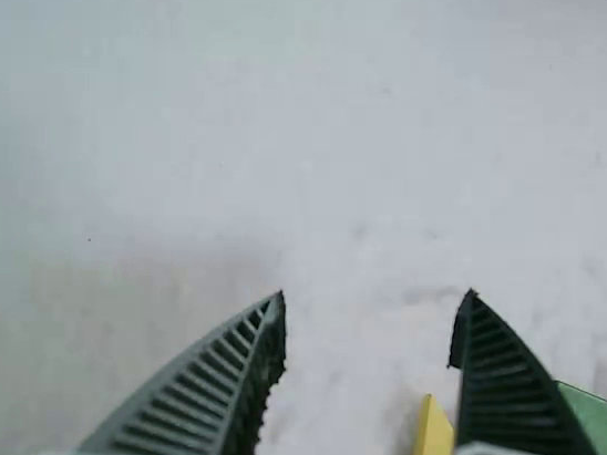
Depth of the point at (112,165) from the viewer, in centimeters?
approx. 20.8 cm
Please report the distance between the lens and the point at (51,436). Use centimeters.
approx. 16.4 cm
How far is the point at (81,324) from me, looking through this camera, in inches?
approx. 7.1 in
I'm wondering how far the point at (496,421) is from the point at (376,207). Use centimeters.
approx. 13.5 cm
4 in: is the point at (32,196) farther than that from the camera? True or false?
true
